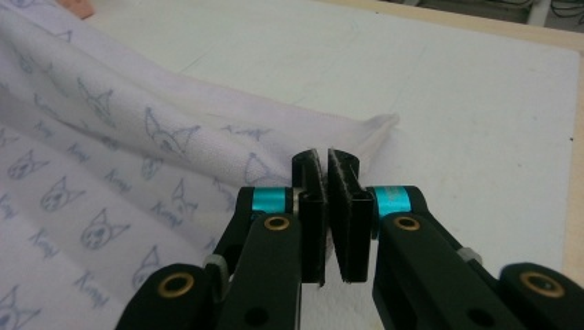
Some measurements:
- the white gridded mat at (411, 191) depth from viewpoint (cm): No white gridded mat visible.
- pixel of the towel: (103, 158)
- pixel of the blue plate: Can't see any blue plate.
